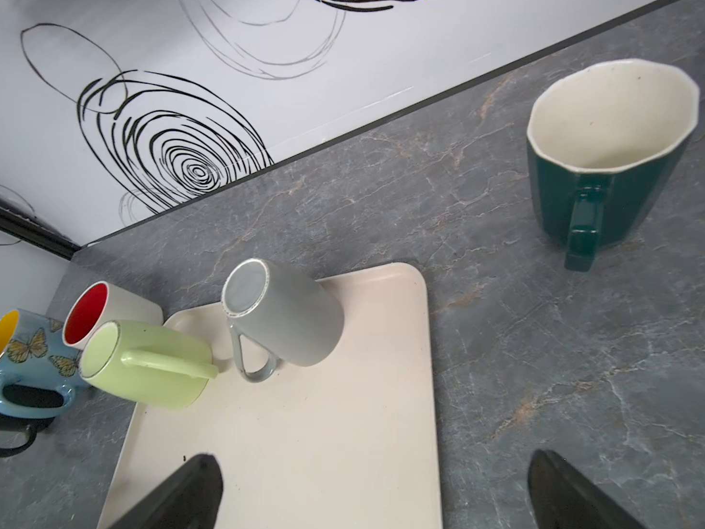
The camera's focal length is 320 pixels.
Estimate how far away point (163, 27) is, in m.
0.41
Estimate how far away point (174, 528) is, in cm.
7.4
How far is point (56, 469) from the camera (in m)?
0.44
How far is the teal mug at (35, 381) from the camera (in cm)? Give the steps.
Actual size ≈ 14.7 cm
Edge pixels: (0, 319), (55, 416)
Size in pixels = √((55 - 0)² + (416 - 319)²) = 112 px
Depth = focal length · actual size / size in pixels = 320 · 14.7 / 112 = 42.0 cm
